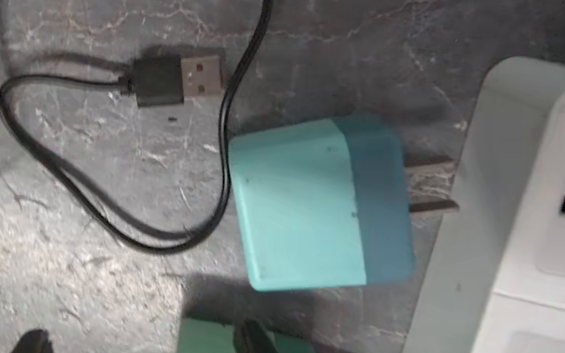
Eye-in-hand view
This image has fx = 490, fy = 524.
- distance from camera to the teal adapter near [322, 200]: 14.7 centimeters
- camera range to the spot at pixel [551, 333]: 16.4 centimeters
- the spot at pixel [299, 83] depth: 16.4 centimeters
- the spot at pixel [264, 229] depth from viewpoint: 14.8 centimeters
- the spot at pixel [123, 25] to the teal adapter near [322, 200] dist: 7.9 centimeters
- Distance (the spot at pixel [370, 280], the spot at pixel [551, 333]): 4.7 centimeters
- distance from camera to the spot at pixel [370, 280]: 15.7 centimeters
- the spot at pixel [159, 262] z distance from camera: 17.6 centimeters
